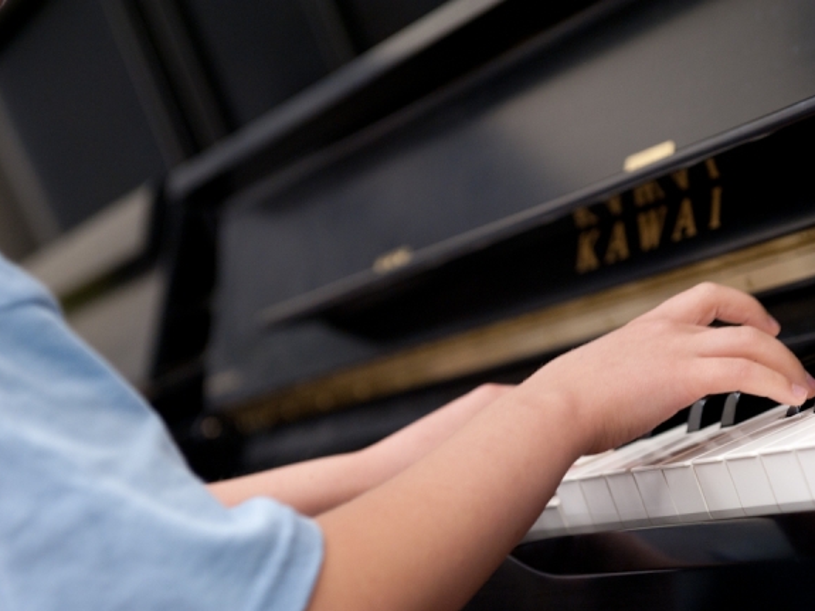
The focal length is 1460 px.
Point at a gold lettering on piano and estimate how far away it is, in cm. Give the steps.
Location: (648, 217)
Edges: (577, 248), (719, 186)
Span in pixels = √((719 − 577)² + (248 − 186)²) = 155 px
Real span ≈ 9.5 cm
Depth = focal length × real span / span in pixels = 1460 × 9.5 / 155 = 89.5 cm
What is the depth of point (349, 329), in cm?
114.6
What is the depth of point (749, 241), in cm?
83.1
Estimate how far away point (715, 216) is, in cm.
86.0
